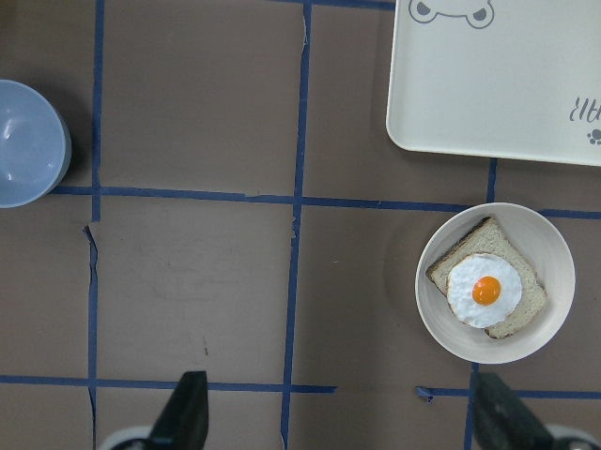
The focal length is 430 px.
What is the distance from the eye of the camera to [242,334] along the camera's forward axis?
543 millimetres

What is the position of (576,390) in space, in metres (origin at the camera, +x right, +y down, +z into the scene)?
(0.359, 0.220, 0.571)

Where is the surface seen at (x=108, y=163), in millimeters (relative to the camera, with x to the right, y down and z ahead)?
(-234, -73, 518)

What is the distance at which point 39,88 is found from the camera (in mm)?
508

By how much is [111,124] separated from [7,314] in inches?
10.42

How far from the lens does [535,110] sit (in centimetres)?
53.7

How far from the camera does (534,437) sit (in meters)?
0.11

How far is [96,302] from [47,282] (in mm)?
63

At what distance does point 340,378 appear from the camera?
1.816 ft

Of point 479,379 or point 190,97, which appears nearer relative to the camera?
point 479,379

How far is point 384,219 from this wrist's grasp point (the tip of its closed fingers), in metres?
0.40

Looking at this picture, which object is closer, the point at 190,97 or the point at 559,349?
the point at 190,97

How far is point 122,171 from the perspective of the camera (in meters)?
0.52

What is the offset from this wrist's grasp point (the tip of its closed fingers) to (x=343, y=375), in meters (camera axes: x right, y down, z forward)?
(0.037, 0.134, 0.393)

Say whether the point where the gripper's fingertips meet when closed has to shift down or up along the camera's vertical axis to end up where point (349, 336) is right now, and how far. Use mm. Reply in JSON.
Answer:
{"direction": "down", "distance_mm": 83}

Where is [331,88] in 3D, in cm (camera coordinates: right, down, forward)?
(3.2, -16.4, 52.4)

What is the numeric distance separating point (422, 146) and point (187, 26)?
31.5cm

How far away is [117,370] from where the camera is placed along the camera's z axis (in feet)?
1.77

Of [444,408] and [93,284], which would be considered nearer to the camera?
[93,284]

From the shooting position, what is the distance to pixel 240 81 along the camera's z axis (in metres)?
0.52

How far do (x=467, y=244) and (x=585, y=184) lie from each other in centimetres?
17.7

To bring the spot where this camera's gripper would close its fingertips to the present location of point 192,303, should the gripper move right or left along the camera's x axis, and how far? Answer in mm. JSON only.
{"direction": "left", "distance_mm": 151}

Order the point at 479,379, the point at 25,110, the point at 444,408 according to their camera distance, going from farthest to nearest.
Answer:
the point at 444,408 > the point at 25,110 > the point at 479,379

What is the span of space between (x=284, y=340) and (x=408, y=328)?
0.522ft

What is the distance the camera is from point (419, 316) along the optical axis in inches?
21.70

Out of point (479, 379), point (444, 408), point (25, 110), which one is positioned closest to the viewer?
point (479, 379)

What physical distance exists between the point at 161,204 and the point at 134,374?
0.21 meters
